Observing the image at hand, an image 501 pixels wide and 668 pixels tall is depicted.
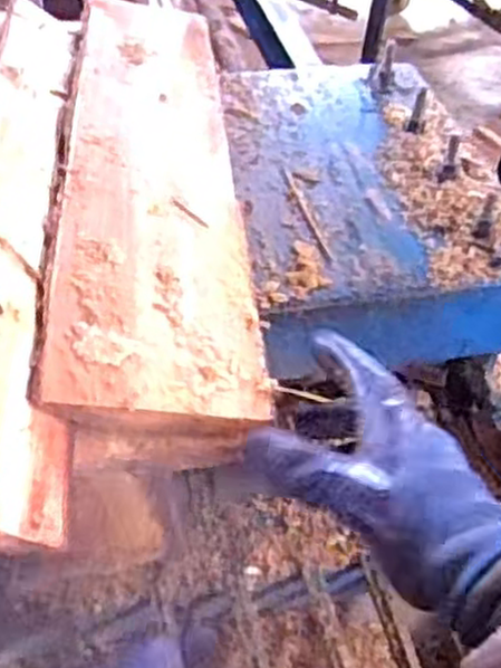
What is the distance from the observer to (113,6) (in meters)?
0.787

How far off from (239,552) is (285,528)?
0.131 feet

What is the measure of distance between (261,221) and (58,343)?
9.05 inches

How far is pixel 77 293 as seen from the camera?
0.517 m

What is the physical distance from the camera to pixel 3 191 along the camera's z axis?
0.552m

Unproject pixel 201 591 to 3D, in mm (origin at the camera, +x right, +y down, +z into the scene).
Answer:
(-35, 182, 607)

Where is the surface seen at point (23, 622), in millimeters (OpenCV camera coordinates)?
(-153, 195, 574)

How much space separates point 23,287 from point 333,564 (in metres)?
0.298

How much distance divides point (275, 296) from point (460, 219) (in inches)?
6.84

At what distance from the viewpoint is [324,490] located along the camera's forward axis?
42.5 centimetres

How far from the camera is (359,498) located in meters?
0.418

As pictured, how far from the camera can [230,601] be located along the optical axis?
0.600 metres

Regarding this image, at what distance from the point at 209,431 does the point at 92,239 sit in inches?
6.18

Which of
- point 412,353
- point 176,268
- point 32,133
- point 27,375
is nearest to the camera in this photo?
point 27,375

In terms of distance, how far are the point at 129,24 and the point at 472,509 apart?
552 millimetres

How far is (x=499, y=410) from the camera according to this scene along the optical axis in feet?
2.257

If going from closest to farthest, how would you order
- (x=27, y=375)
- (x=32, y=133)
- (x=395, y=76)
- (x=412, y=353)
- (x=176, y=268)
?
(x=27, y=375) → (x=176, y=268) → (x=32, y=133) → (x=412, y=353) → (x=395, y=76)

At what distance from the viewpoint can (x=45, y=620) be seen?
57.9 cm

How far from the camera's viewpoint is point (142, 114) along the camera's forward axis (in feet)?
2.221

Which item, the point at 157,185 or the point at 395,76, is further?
the point at 395,76

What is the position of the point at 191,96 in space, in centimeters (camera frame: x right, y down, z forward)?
(-4.9, -19.5, 71.4)

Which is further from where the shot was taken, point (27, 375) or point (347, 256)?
point (347, 256)
